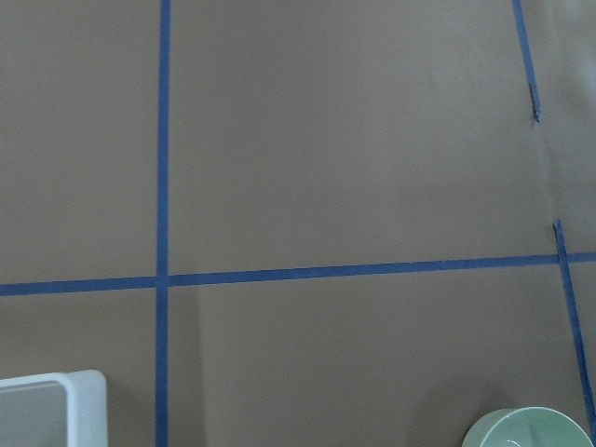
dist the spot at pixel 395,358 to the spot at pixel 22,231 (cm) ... 35.1
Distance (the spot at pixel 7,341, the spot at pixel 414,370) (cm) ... 35.4
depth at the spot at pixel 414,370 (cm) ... 40.3
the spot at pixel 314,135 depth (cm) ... 43.6
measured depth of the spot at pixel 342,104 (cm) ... 44.7
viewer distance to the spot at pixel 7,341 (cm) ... 35.6
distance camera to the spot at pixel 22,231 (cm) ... 37.5
